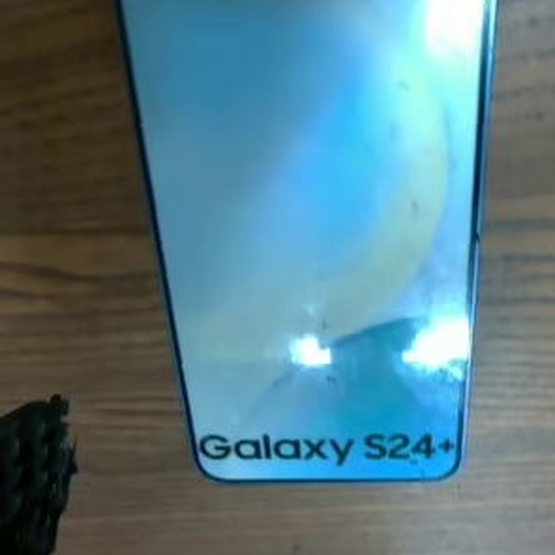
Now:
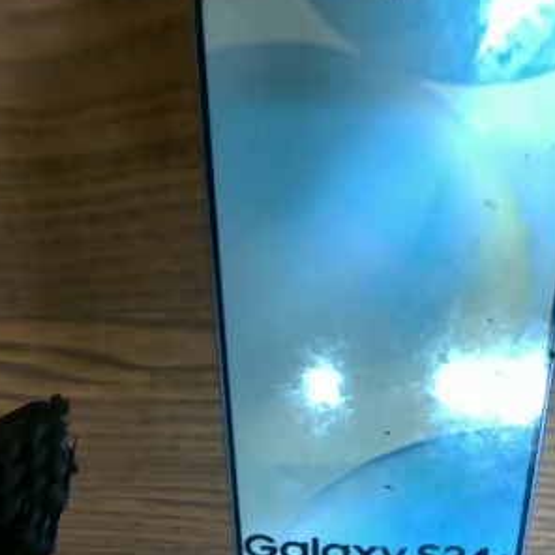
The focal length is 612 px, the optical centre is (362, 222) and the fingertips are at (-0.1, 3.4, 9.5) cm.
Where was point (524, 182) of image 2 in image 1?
[435, 63]
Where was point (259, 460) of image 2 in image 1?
[207, 361]
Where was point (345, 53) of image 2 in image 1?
out of view
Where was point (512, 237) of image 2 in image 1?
[428, 120]
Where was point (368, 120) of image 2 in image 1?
[285, 10]
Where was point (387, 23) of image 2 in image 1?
out of view
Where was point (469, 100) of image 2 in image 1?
out of view
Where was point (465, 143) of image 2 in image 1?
[377, 26]
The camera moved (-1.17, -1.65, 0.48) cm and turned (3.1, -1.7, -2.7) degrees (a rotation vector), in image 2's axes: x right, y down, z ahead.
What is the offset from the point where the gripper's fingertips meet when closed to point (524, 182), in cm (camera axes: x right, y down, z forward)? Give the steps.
In image 1: (435, 63)
Lens distortion: small
Corrected for the turn = (435, 63) rotated by (-3.1, 1.7, 2.7) degrees = (459, 101)
Parallax in y = 101 - 182 = -81 px
Pixels from centre = 101 - 222 = -121 px
Depth = (focal length × move down - pixels from centre × move ahead) / parallax = (612 × (-1.65) - (-121) × 0.48) / (-81) = (-1009.8 - (-58.08)) / (-81) = -951.72 / (-81) = 11.7 cm
Right of the camera = (x - centre x) × depth / focal length = (524 - 362) × 11.7 / 612 = 3.1 cm
Down from the camera = (y - centre y) × depth / focal length = (182 - 222) × 11.7 / 612 = -0.8 cm
From the fingertips = (right, down, depth) - fingertips = (3.1, -0.8, 11.7) - (-0.1, 3.4, 9.5) = (3.2, -4.2, 2.2) cm
Would closing now pinch that exact spot? no
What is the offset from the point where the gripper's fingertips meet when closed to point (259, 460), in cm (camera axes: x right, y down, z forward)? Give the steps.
In image 1: (207, 361)
Lens distortion: small
Corrected for the turn = (207, 361) rotated by (-3.1, 1.7, 2.7) degrees = (217, 388)
Parallax in y = 388 - 460 = -72 px
Pixels from centre = 388 - 222 = 166 px
Depth = (focal length × move down - pixels from centre × move ahead) / parallax = (612 × (-1.65) - 166 × 0.48) / (-72) = (-1009.8 - 79.68) / (-72) = -1089.48 / (-72) = 15.1 cm
Right of the camera = (x - centre x) × depth / focal length = (259 - 362) × 15.1 / 612 = -2.5 cm
Down from the camera = (y - centre y) × depth / focal length = (460 - 222) × 15.1 / 612 = 5.9 cm
From the fingertips = (right, down, depth) - fingertips = (-2.5, 5.9, 15.1) - (-0.1, 3.4, 9.5) = (-2.4, 2.5, 5.6) cm
Would closing now pinch that exact spot? no
